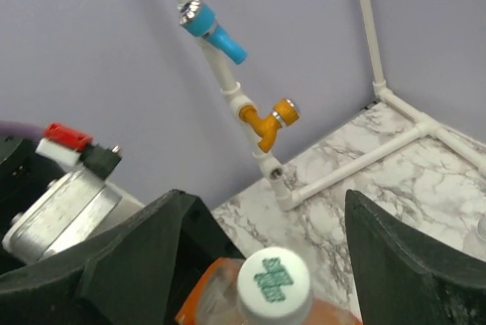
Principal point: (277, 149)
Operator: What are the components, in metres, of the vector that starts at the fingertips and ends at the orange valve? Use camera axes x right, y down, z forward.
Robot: (0.019, -0.071, 0.419)
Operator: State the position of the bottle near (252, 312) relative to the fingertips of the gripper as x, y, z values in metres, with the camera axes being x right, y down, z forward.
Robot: (-0.004, 0.045, 0.003)
